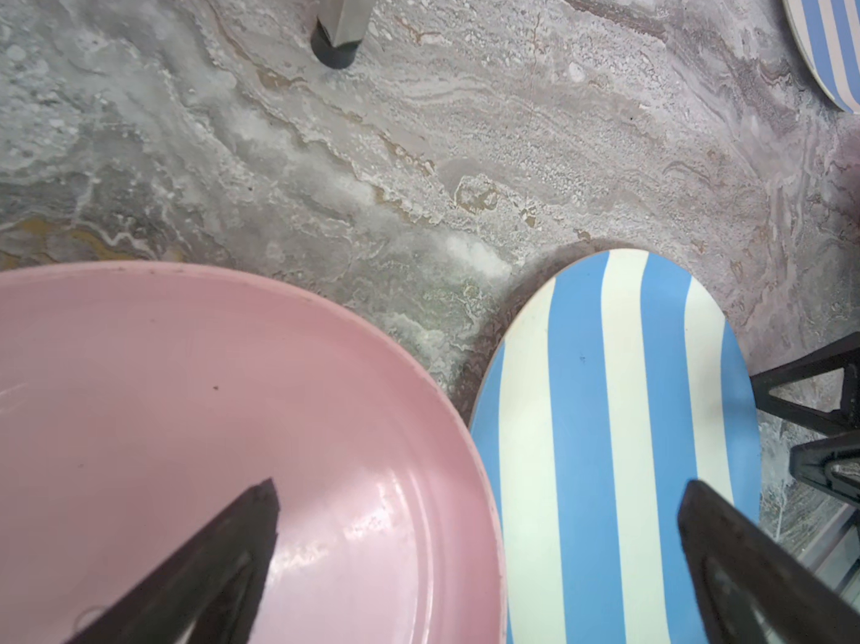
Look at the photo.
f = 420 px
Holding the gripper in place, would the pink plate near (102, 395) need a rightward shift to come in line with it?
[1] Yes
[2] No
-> [1] Yes
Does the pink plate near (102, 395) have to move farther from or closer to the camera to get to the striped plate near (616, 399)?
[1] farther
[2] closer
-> [1] farther
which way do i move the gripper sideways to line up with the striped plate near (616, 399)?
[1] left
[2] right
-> [2] right
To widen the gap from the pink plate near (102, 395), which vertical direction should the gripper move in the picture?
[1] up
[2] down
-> [2] down
